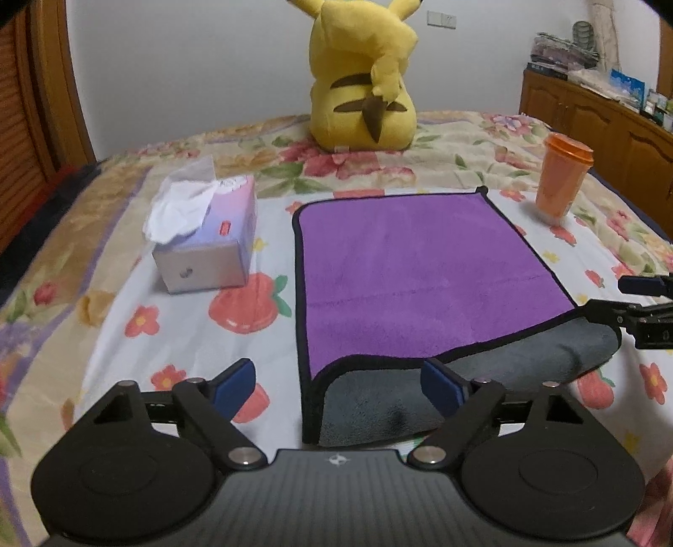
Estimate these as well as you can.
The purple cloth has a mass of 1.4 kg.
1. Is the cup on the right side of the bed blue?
No, the cup on the right side of the bed is orange.
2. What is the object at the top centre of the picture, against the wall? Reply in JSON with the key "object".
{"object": "yellow plush toy"}
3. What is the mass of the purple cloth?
The purple cloth has a mass of 1.4 kg.
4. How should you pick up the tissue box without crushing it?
Grip its sides gently
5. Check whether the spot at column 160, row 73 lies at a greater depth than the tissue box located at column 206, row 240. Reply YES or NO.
YES
